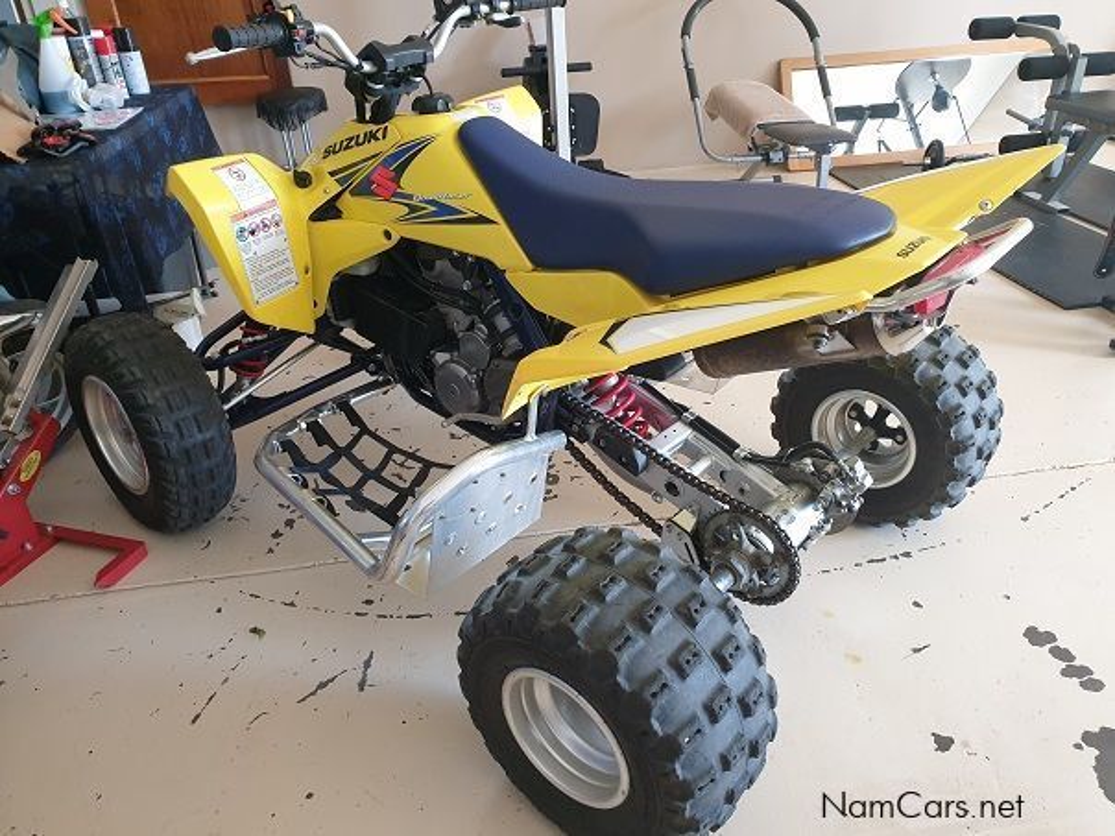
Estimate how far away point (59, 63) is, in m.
2.605
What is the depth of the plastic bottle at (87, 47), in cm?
275.0
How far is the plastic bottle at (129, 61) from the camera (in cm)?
287.9
